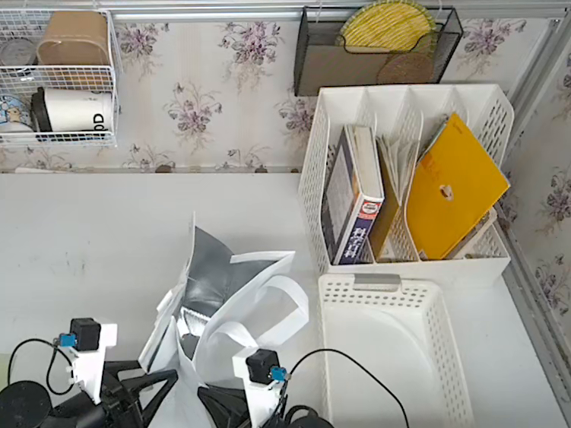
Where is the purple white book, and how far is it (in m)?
(350, 210), 0.890 m
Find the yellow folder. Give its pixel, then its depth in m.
(455, 184), 0.988 m
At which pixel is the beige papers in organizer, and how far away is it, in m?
(400, 156), 0.930 m
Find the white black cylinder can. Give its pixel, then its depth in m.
(67, 109), 0.951 m
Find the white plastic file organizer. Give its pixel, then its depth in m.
(399, 182), 0.894 m
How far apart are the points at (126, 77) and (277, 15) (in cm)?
31.8
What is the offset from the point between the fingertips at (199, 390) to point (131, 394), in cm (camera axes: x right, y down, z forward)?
-7.6, -2.7, -10.5
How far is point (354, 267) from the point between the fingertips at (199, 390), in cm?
38.1
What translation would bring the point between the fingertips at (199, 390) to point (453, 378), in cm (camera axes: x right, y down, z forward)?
39.3, 2.2, 13.2
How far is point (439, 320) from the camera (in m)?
0.927
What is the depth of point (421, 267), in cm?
97.5
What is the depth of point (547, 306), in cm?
106.9
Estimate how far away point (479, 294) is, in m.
1.062
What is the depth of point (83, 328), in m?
0.622
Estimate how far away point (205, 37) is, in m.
1.040
